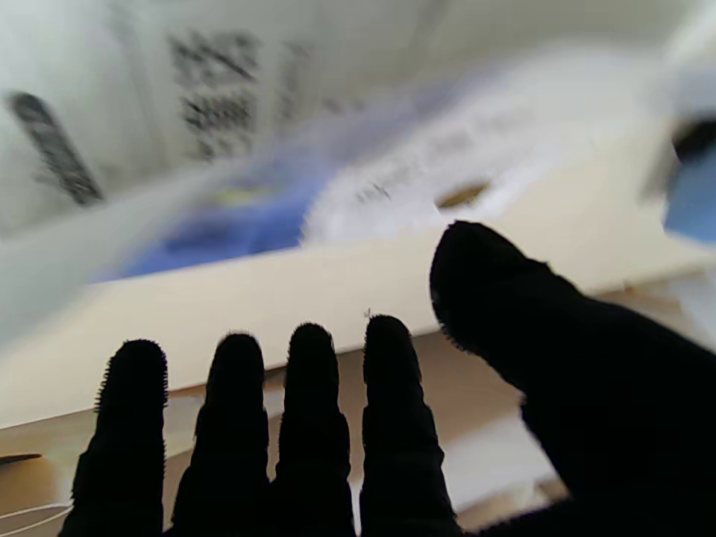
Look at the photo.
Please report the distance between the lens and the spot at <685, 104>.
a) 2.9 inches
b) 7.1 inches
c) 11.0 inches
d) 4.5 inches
b
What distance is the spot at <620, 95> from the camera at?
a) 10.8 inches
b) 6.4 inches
b
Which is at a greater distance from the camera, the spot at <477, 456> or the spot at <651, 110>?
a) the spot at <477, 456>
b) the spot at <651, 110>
a
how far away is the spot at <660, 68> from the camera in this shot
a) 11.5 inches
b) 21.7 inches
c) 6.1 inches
c
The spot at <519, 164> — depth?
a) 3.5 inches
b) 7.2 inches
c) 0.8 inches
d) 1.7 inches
b
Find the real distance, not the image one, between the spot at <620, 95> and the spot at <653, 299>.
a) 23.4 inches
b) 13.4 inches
a
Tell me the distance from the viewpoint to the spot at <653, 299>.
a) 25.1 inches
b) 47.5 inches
a
